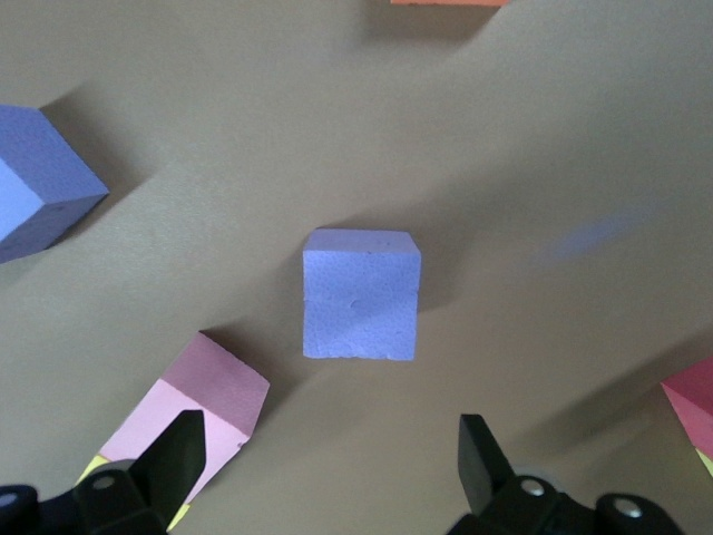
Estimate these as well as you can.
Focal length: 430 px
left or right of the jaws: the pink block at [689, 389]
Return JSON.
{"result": "right"}

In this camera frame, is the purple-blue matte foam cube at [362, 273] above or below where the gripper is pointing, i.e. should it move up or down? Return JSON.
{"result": "up"}

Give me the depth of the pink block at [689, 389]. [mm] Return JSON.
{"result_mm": 288}

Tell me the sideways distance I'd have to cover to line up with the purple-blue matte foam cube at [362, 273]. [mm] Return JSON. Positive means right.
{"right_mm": 12}

